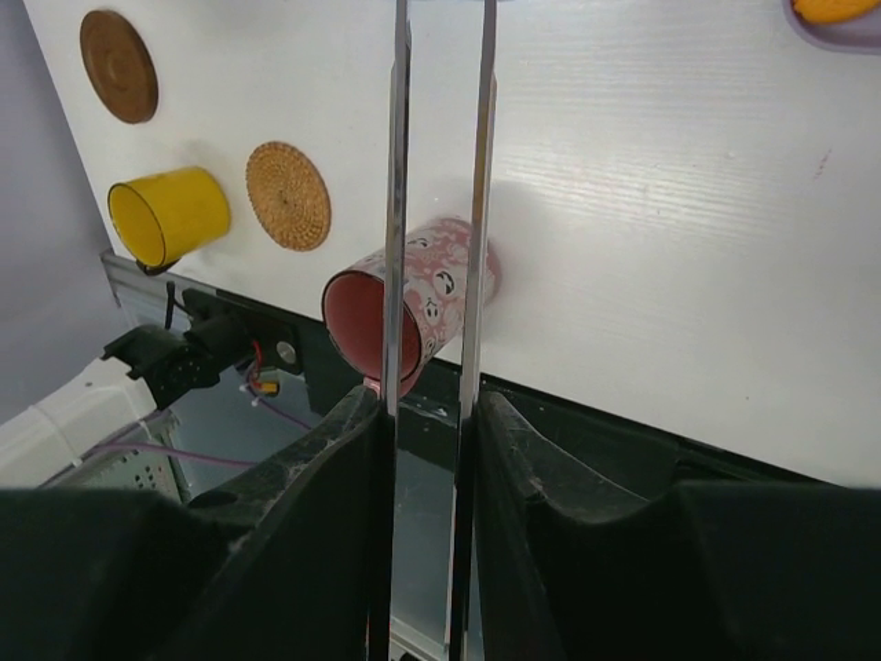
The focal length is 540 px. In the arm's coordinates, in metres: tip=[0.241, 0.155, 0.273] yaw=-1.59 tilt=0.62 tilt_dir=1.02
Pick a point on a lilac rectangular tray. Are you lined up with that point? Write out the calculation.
Lilac rectangular tray: pixel (858, 35)
Spot straight below the gripper: (653, 165)
Gap right in the picture ≈ 0.081 m
Gap up in the picture ≈ 0.076 m
Picture right, in the arm's axes = (cos(yaw), sin(yaw)) = (cos(-1.59), sin(-1.59)) = (-0.019, -1.000)
Picture up, in the arm's axes = (-sin(yaw), cos(yaw)) = (1.000, -0.019)
Move = gap right × picture right + gap up × picture up = 0.081 × (-0.019, -1.000) + 0.076 × (1.000, -0.019) = (0.074, -0.082) m
New position = tip + move = (0.241, 0.155) + (0.074, -0.082) = (0.315, 0.073) m
Length of the move = √(0.074² + (-0.082)²) = 0.110 m
Lined up (within 0.02 m)? 0.110 ≥ 0.02, so no
